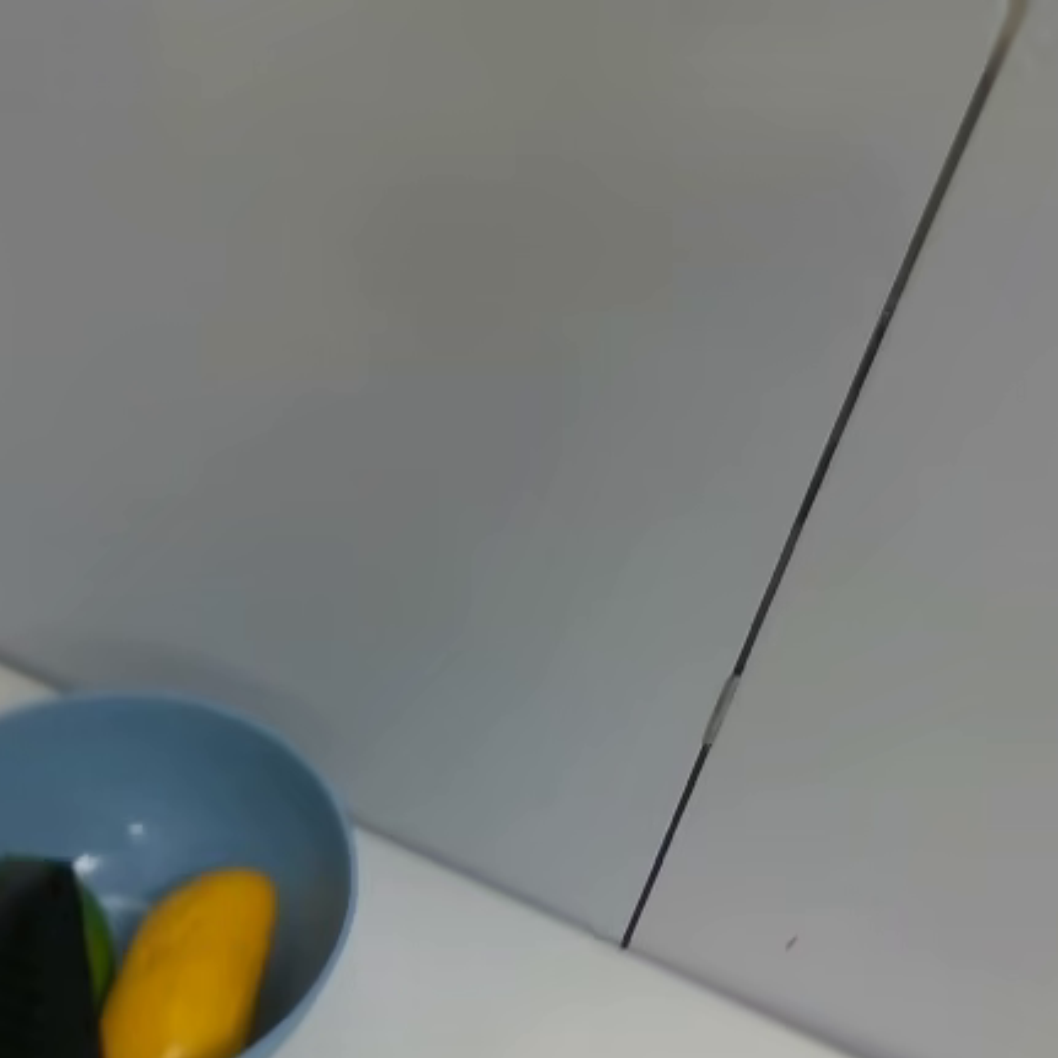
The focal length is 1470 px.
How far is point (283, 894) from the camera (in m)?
0.69
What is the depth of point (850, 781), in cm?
62.3
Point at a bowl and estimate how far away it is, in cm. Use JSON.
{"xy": [136, 779], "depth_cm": 69.1}
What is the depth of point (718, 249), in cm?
47.2
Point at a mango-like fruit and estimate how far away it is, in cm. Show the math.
Position in the image: (190, 983)
Opposite edges: (119, 971), (253, 1004)
Span in pixels = sqrt((253 - 119)^2 + (1004 - 971)^2) = 138 px
Actual span: about 5.6 cm
Depth = focal length * actual span / span in pixels = 1470 * 5.6 / 138 = 59.7 cm
